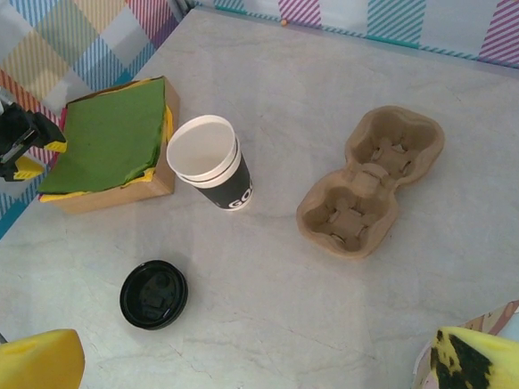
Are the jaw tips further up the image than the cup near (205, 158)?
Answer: No
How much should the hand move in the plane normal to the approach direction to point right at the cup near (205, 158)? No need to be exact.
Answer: 6 cm left; 6 cm down
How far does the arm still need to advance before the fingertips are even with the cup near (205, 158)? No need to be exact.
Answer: Approximately 37 cm
